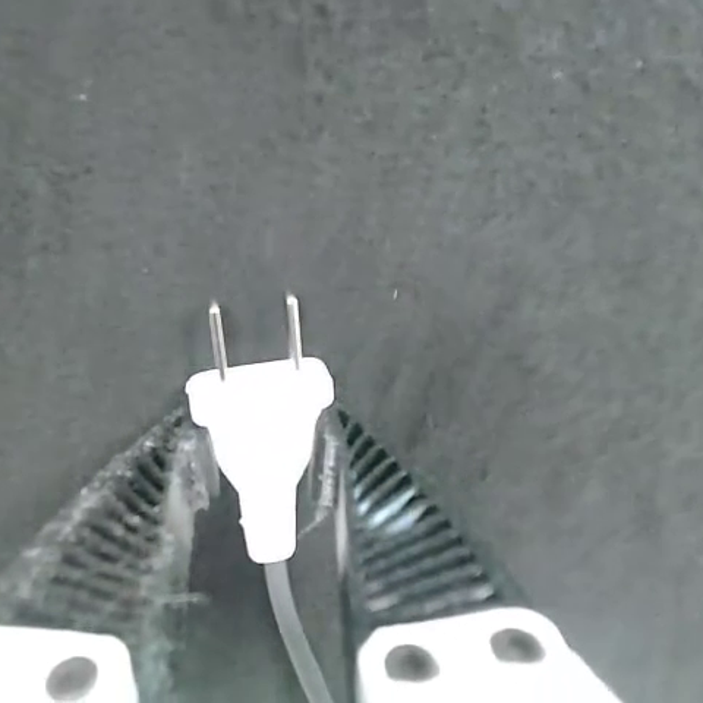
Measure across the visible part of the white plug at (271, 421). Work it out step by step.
Physical size: about 2.3 cm
Endpoints: (213, 446), (332, 396)
Size in the image = sqrt((332 - 213)^2 + (446 - 396)^2) = 129 px
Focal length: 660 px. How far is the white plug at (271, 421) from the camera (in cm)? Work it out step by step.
Depth = focal length * physical size / size in the image = 660 * 2.3 / 129 = 11.8 cm
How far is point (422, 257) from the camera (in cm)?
12.1
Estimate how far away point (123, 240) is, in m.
0.109
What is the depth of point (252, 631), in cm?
13.6
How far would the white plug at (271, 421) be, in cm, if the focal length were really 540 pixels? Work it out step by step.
Depth = focal length * physical size / size in the image = 540 * 2.3 / 129 = 9.6 cm
